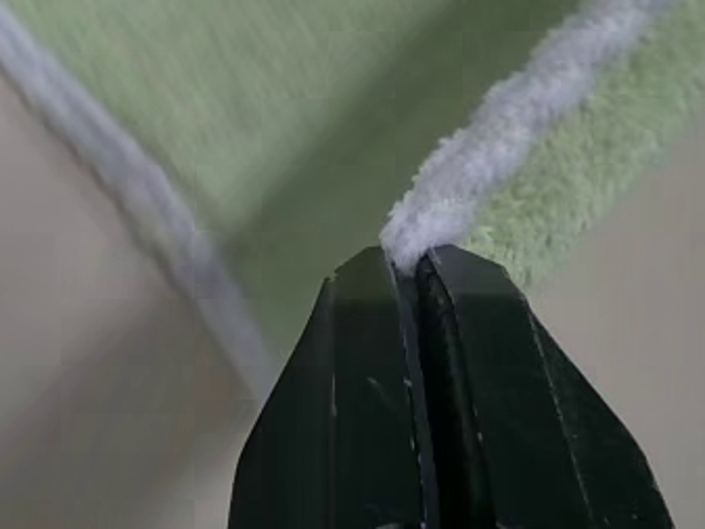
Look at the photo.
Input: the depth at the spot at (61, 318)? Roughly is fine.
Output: 159 millimetres
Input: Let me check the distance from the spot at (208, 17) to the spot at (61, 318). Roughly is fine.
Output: 69 millimetres
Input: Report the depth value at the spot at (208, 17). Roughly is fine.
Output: 170 millimetres
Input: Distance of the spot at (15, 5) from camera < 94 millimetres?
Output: no
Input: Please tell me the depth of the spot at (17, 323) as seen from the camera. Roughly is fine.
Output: 160 millimetres
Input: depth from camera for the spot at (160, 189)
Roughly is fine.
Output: 163 millimetres
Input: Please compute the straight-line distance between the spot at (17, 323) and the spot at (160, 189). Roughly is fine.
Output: 38 millimetres
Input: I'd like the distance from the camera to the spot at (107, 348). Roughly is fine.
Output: 158 millimetres
